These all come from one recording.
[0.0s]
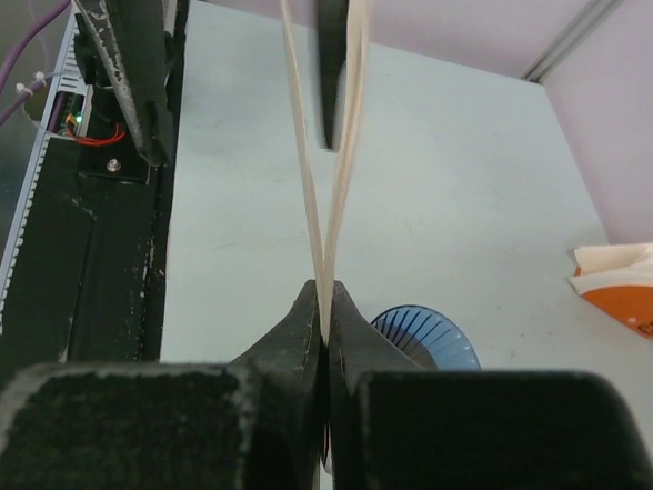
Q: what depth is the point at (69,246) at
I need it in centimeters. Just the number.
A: 43.5
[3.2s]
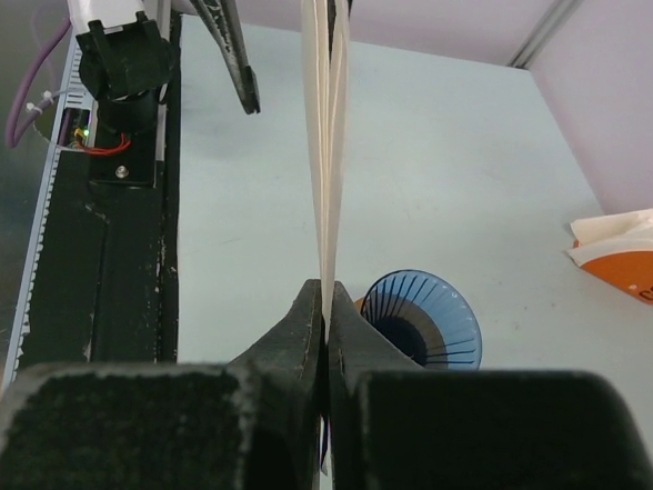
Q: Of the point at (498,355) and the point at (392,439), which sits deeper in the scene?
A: point at (498,355)
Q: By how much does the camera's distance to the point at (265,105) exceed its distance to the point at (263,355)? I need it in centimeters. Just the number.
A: 56.5
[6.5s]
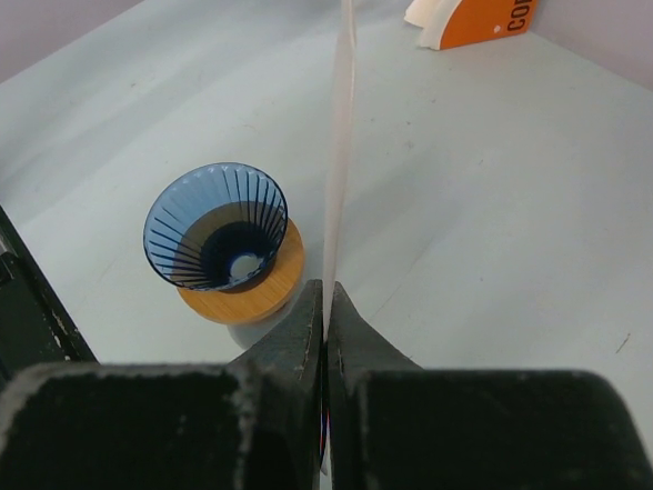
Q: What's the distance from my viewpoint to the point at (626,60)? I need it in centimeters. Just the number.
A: 54.9
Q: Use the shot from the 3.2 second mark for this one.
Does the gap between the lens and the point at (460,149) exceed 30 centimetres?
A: yes
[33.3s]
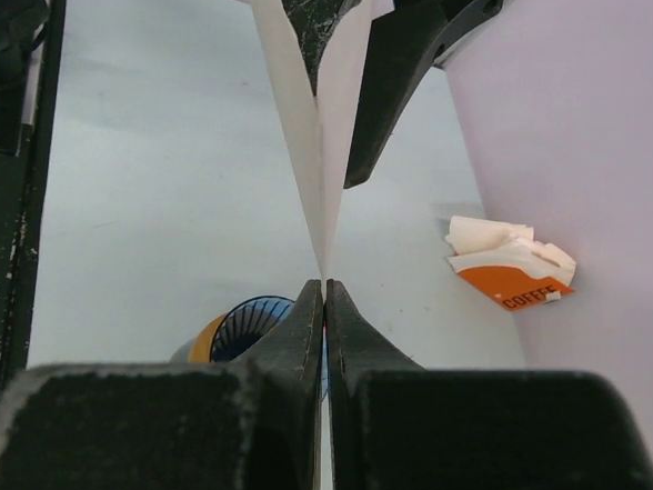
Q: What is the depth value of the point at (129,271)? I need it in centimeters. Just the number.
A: 47.8
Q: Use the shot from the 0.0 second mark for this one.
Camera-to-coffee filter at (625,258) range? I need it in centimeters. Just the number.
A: 60.8
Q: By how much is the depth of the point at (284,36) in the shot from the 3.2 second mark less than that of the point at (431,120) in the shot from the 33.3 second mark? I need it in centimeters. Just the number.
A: 11.3
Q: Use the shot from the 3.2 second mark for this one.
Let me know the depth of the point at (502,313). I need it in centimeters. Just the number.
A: 58.5
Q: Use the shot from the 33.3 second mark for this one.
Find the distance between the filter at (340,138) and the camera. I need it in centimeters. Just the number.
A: 13.1
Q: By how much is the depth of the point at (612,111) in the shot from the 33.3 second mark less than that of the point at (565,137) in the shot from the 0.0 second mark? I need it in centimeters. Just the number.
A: 19.6
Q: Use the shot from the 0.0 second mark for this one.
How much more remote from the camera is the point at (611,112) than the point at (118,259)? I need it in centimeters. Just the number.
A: 31.2
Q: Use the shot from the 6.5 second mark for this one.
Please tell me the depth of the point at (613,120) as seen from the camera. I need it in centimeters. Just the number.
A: 53.0
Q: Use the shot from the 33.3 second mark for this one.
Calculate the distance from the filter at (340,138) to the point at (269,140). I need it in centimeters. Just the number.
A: 52.8
